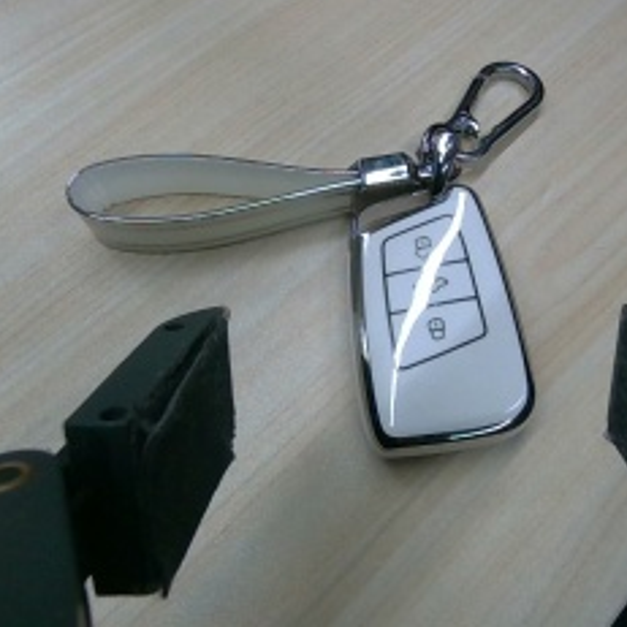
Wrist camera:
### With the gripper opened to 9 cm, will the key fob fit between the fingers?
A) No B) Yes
B

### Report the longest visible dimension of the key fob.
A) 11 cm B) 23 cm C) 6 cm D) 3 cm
C

